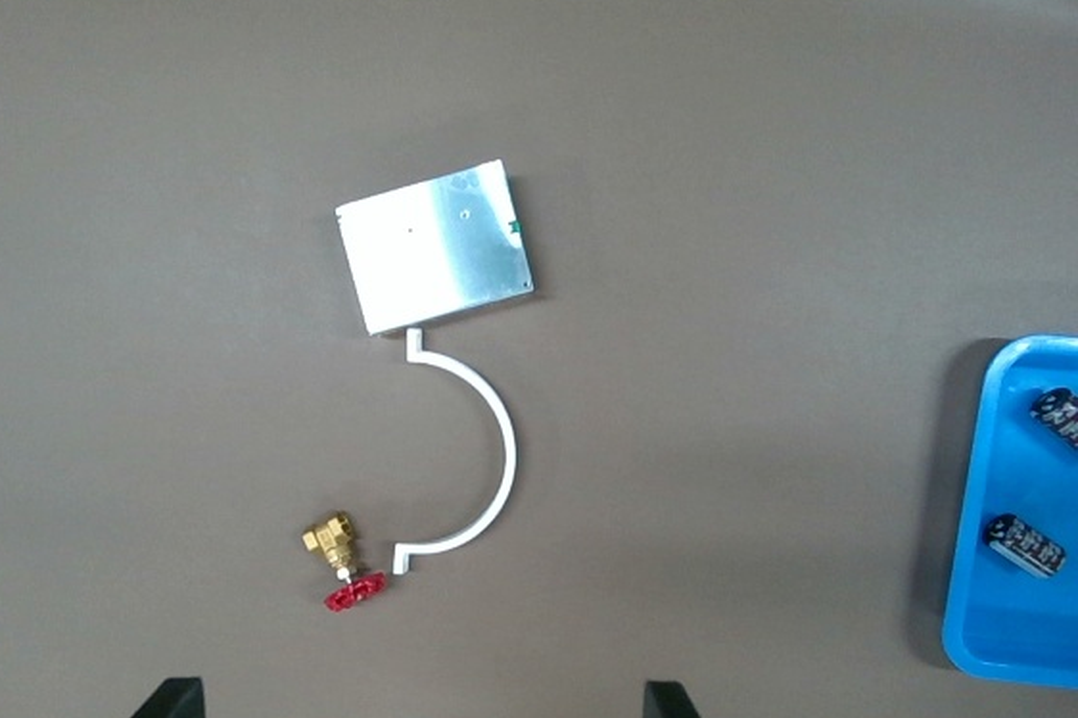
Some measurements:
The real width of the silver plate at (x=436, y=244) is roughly 0.131 m.
